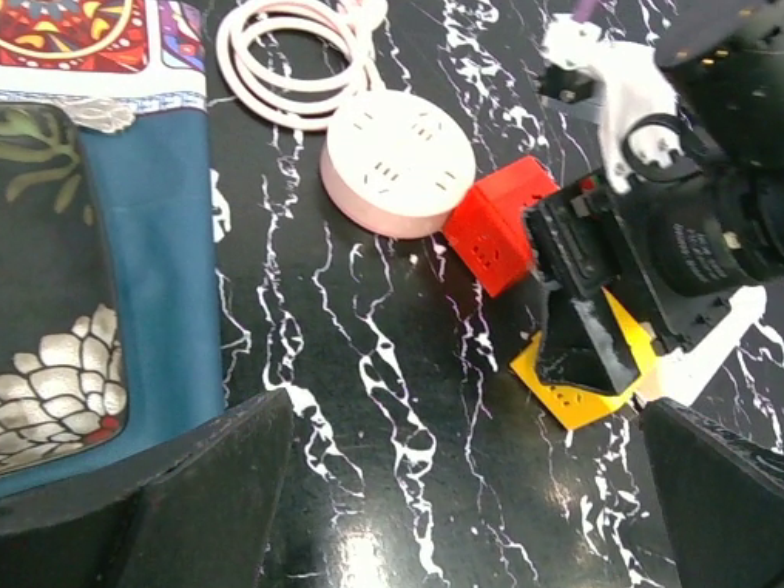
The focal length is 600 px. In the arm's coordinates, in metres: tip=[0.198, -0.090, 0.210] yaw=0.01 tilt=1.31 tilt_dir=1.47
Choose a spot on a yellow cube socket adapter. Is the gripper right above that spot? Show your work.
Yellow cube socket adapter: at (574, 406)
Spot straight below the gripper: (333, 503)
Error right in the picture ≈ 0.137 m
Error up in the picture ≈ 0.063 m
Picture right, in the arm's axes = (cos(yaw), sin(yaw)) = (cos(0.01), sin(0.01)) = (1.000, 0.010)
Picture up, in the arm's axes = (-sin(yaw), cos(yaw)) = (-0.010, 1.000)
Move = error right × picture right + error up × picture up = 0.137 × (1.000, 0.010) + 0.063 × (-0.010, 1.000) = (0.136, 0.064) m
New position = tip + move = (0.198, -0.090) + (0.136, 0.064) = (0.334, -0.026) m
Length of the move = √(0.136² + 0.064²) = 0.150 m
Lined up (within 0.02 m)? 0.150 ≥ 0.02, so no
